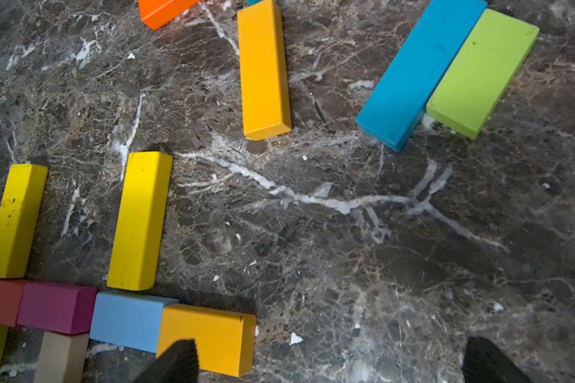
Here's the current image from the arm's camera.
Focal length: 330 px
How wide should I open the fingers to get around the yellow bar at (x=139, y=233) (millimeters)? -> 33 mm.
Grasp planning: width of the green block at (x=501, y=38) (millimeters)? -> 30 mm.
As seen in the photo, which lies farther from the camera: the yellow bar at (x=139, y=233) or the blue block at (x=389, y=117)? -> The yellow bar.
